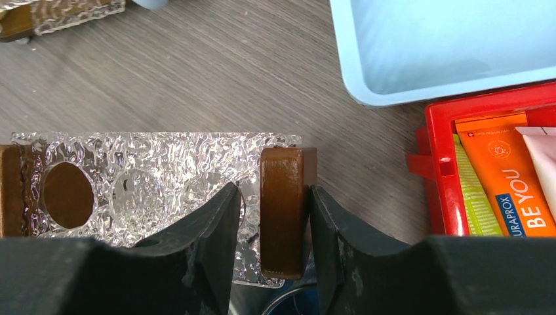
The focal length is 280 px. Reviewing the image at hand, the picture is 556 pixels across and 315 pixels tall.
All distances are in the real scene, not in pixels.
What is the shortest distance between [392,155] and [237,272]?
0.497 ft

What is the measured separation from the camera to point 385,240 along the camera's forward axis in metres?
0.076

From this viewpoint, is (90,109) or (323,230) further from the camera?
(90,109)

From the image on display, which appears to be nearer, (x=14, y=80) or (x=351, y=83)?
(x=351, y=83)

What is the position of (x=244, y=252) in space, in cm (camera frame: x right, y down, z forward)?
(-1.8, 4.8, 14.5)

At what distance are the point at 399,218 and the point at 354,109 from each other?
95mm

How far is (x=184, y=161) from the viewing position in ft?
0.500

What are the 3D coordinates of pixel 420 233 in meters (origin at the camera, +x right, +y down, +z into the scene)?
(0.112, 0.059, 0.223)

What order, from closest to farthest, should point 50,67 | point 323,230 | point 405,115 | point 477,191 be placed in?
point 323,230
point 477,191
point 405,115
point 50,67

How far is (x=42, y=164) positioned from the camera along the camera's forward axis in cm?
16.9

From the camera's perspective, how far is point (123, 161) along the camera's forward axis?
0.159m

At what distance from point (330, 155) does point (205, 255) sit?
17.9 centimetres

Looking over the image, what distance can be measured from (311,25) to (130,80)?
0.605 feet

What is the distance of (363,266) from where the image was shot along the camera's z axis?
4.7 cm

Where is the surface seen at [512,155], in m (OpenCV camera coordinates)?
(0.160, -0.002, 0.193)

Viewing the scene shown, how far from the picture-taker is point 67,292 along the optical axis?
31mm

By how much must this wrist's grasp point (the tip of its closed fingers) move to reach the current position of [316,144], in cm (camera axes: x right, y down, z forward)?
(3.4, -2.8, 9.1)

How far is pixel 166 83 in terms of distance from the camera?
0.272m

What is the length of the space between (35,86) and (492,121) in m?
0.441

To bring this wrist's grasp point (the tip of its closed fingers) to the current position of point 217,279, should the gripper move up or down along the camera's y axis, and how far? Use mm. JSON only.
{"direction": "down", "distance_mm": 20}

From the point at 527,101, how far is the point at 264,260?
0.150 metres

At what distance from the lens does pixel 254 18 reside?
0.251 meters

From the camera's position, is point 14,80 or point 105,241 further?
point 14,80

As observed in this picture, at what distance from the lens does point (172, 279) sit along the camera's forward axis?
0.177 ft

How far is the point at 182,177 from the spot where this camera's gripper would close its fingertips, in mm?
50

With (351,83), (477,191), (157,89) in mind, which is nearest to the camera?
(351,83)

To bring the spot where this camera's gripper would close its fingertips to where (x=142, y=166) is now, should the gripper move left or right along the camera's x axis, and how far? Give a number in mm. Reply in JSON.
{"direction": "left", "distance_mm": 73}
